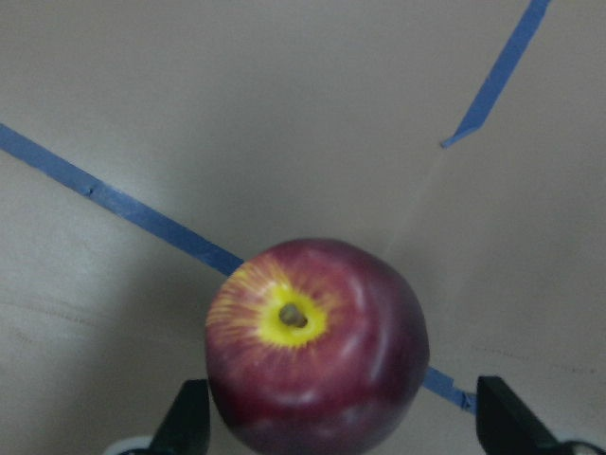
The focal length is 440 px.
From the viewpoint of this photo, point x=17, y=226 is 196 mm away.
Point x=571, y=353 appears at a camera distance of 213 mm.
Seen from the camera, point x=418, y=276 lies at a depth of 209 mm.
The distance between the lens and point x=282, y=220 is 204 mm.
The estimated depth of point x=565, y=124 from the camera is 215 mm.
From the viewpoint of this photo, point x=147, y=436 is 198 mm away.
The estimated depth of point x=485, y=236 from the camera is 211 mm.
